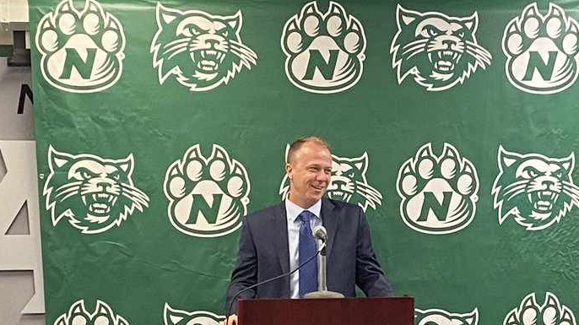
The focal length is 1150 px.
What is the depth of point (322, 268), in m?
3.859
